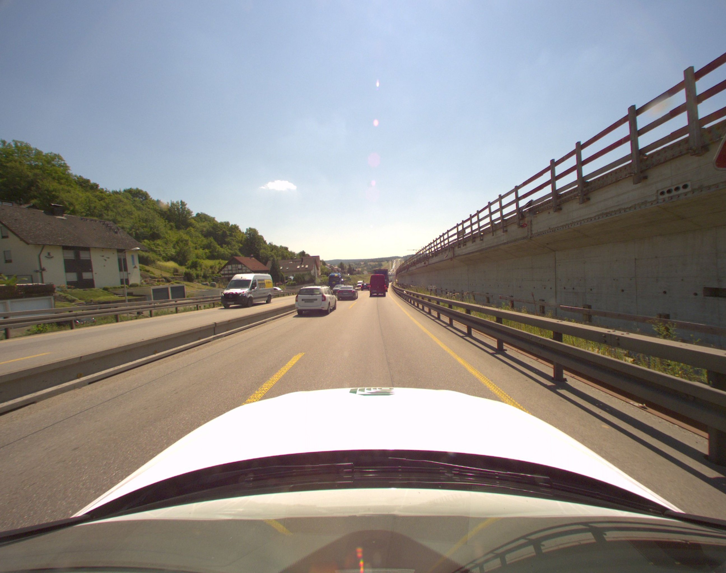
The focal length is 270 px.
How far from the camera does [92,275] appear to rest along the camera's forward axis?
120ft

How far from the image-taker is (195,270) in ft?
228

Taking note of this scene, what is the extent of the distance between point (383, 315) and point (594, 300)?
27.0 ft

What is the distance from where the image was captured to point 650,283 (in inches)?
282

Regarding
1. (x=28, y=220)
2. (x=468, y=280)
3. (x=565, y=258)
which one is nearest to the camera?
(x=565, y=258)

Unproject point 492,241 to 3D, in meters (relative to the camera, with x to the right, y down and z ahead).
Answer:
(6.41, -2.20, 13.97)

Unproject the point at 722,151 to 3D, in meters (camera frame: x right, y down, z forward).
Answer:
(2.84, -1.05, 2.17)

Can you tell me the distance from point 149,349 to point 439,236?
2161 centimetres

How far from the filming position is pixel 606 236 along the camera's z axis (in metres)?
8.06

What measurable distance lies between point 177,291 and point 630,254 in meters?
48.3

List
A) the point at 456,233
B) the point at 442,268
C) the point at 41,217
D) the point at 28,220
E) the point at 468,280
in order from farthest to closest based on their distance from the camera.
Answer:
1. the point at 41,217
2. the point at 28,220
3. the point at 442,268
4. the point at 468,280
5. the point at 456,233

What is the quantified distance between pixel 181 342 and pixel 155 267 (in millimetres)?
69753

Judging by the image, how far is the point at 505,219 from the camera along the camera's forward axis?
12450 millimetres

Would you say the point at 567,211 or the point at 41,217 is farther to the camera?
the point at 41,217

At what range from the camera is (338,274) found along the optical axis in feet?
200

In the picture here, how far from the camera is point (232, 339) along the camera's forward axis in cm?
809

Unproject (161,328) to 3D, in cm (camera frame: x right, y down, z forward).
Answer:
(-825, 172, 1084)

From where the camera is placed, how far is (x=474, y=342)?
23.7 feet

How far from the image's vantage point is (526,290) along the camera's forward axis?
13.0m

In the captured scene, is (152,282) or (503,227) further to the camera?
(152,282)

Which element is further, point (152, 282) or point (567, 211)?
point (152, 282)

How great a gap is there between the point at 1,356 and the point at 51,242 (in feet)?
126

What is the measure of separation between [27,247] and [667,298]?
173ft
